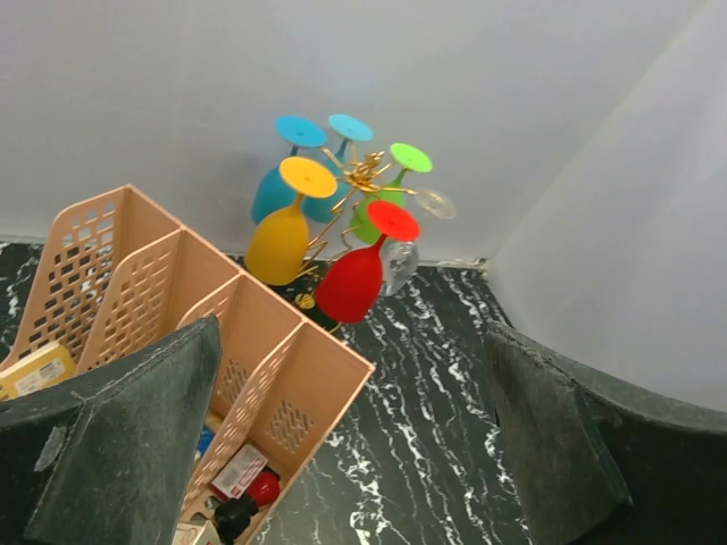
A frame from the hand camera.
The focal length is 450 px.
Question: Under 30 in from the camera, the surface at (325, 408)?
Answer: yes

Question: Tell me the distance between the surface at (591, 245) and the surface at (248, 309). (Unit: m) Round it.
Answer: approximately 0.77 m

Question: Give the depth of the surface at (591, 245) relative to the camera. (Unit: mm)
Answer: approximately 925 mm

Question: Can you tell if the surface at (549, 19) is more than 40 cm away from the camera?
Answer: yes

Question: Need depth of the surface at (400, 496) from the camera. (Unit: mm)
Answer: approximately 637 mm

